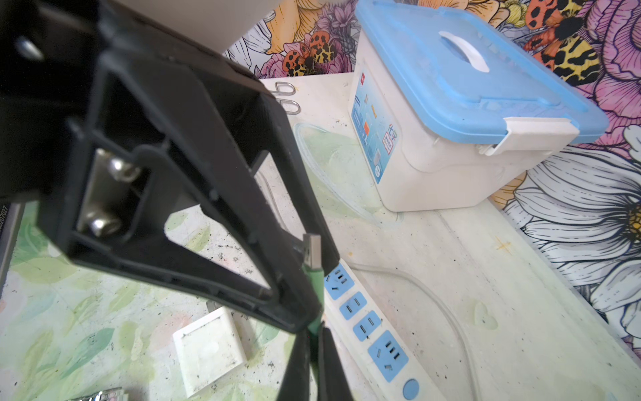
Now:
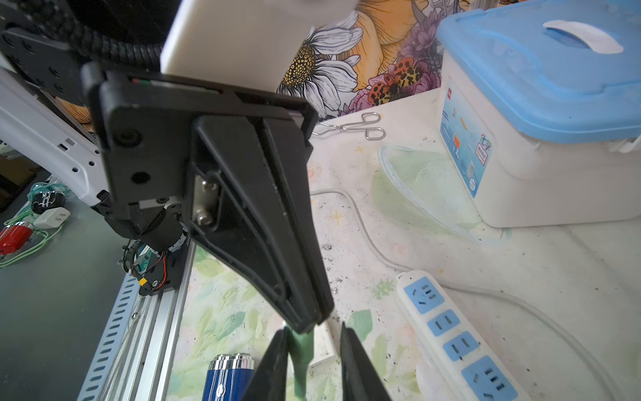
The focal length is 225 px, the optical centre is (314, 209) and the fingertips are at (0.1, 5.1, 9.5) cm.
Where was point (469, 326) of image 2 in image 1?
[373, 305]
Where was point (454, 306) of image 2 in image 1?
[362, 288]
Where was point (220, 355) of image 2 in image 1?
[69, 398]
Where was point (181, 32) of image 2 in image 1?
out of view
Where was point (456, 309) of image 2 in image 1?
[363, 290]
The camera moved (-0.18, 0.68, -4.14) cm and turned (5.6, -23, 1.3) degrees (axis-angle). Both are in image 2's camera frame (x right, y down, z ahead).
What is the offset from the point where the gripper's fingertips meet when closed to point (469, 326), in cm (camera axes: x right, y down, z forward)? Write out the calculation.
Same point in image 1: (373, 305)
Lens distortion: small
With the camera's turn undone = (373, 305) rotated by (-5.6, 23, -1.3) degrees = (499, 356)
Shift in x = 499 - 469 = 30 px
Pixels from centre = 499 - 314 = 185 px
Depth = (focal length * move right - pixels from centre * move ahead) / shift = (225 * (-0.18) - 185 * (-4.14)) / 30 = (-40.5 - (-765.9)) / 30 = 725.4 / 30 = 24.2 cm
Right of the camera ≈ 16.7 cm
Down from the camera ≈ 11.7 cm
From the fingertips = (right, down, depth) - fingertips = (16.7, 11.7, 24.2) - (0.1, 5.1, 9.5) = (16.6, 6.6, 14.7) cm
Is that point where the fingertips would close? no
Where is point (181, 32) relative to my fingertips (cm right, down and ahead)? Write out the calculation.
Same point in image 1: out of view, so can't triangulate
Depth ≈ 8.4 cm
Right of the camera ≈ -5.0 cm
Down from the camera ≈ -6.2 cm
From the fingertips = (right, down, depth) - fingertips = (-5.0, -6.2, 8.4) - (0.1, 5.1, 9.5) = (-5.1, -11.3, -1.1) cm
Is that point where the fingertips would close? no
